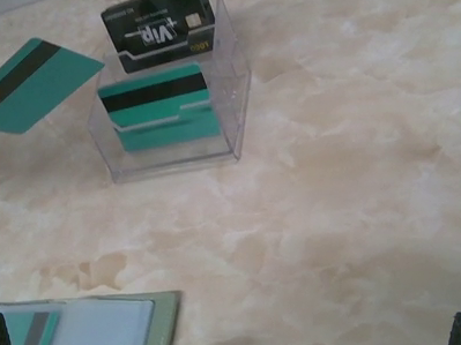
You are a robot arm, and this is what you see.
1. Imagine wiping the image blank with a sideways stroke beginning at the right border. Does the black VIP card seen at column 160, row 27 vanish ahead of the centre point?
No.
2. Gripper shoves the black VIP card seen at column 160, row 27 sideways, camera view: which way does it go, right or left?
Left.
